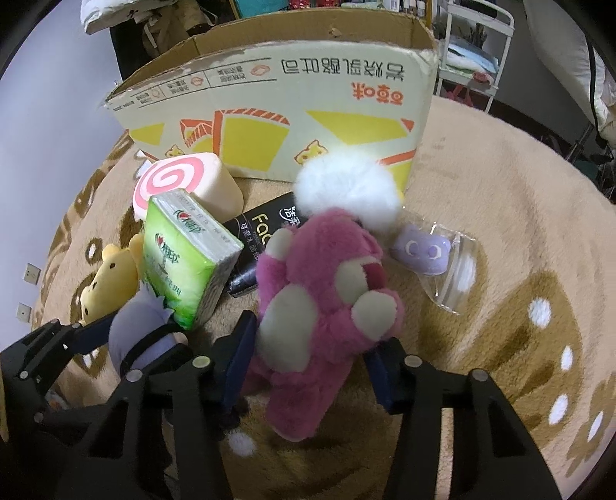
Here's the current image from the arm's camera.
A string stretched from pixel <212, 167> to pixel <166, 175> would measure 1.5 in.
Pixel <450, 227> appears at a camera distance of 5.9 in.
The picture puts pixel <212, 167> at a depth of 5.3 in.
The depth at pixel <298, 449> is 4.4 in.
